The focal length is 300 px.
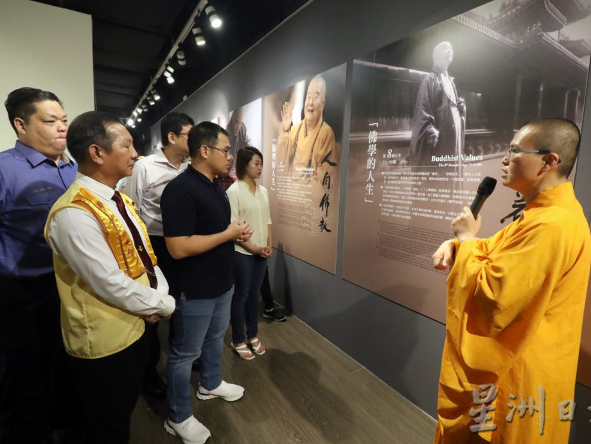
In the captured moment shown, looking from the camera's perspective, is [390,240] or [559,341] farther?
[390,240]

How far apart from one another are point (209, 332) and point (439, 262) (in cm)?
140

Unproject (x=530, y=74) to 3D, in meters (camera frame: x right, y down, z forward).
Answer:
(1.08, -0.67, 1.30)

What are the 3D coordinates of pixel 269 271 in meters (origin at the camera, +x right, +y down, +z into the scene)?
(-0.32, 0.62, 3.73)

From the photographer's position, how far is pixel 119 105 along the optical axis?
11.0 meters

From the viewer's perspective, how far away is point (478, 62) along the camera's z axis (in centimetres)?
149

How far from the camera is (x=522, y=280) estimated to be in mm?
846

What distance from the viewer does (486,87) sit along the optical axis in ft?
4.81

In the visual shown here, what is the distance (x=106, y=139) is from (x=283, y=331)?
239 cm

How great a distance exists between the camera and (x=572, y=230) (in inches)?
32.6

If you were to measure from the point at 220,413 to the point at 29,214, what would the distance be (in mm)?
1549

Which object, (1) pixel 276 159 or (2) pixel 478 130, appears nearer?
(2) pixel 478 130

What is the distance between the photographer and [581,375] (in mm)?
1227

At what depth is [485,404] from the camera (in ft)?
3.28

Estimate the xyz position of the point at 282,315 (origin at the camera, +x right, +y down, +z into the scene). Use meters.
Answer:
(-0.14, 1.01, 3.21)

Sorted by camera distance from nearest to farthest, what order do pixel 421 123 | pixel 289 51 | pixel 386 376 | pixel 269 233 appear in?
pixel 421 123 → pixel 386 376 → pixel 269 233 → pixel 289 51

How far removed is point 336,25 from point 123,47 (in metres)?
5.59

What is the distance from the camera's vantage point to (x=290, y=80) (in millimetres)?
3084

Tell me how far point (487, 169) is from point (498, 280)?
2.65 feet

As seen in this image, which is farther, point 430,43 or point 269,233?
point 269,233

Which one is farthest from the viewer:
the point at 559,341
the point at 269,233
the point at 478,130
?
the point at 269,233

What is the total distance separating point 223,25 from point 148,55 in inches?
124

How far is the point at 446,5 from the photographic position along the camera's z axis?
5.31ft
